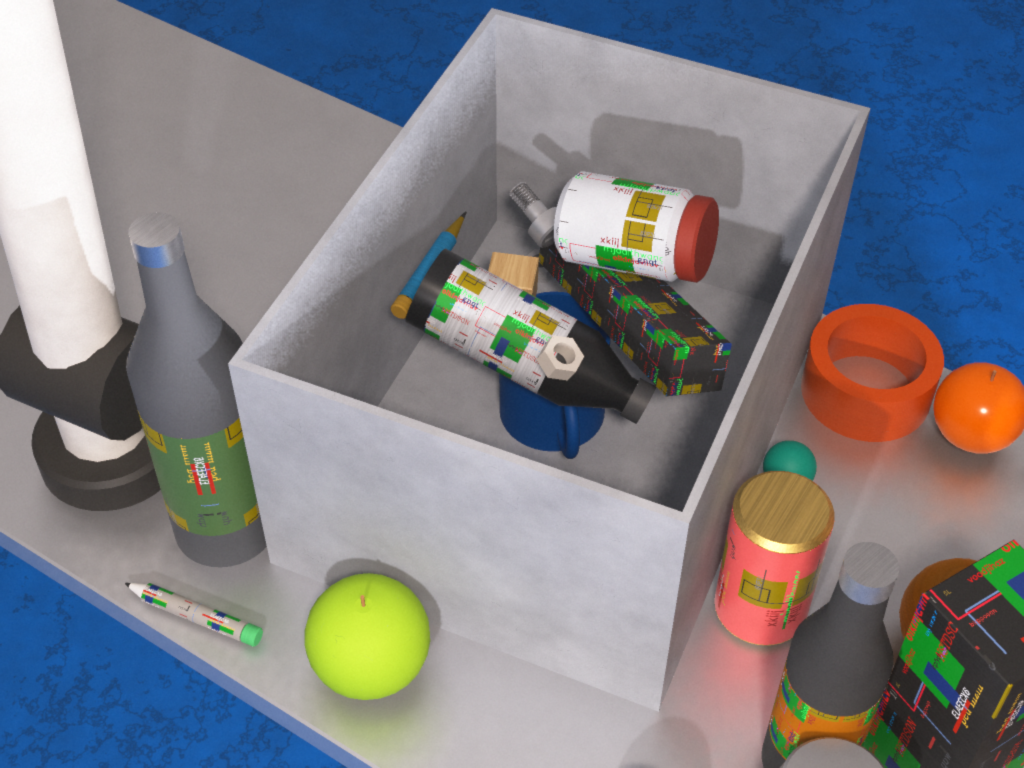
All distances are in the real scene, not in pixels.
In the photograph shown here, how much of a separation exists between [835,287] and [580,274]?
3.941 ft

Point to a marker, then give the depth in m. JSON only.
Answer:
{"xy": [198, 613], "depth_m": 1.054}

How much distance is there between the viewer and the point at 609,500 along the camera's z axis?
869 mm

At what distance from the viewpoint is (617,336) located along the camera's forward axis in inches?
42.38

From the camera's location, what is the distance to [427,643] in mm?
1003

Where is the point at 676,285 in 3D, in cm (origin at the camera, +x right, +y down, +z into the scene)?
(13.9, -8.3, 127.7)

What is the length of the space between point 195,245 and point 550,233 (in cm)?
35.8

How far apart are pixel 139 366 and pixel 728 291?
53.1 centimetres

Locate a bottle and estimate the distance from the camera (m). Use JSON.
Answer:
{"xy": [520, 336], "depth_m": 1.035}

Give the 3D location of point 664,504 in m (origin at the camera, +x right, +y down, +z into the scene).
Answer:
(0.114, 0.090, 1.129)

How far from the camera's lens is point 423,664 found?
104.3cm

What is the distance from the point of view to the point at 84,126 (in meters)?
1.413

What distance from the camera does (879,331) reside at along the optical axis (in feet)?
3.953

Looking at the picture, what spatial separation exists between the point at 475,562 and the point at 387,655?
0.082 meters

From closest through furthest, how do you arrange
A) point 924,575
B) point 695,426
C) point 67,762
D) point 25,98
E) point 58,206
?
point 25,98 → point 58,206 → point 924,575 → point 695,426 → point 67,762

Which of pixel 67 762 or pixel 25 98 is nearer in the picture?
pixel 25 98

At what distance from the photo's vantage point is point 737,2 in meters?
2.702

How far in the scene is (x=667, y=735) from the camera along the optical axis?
3.311 feet
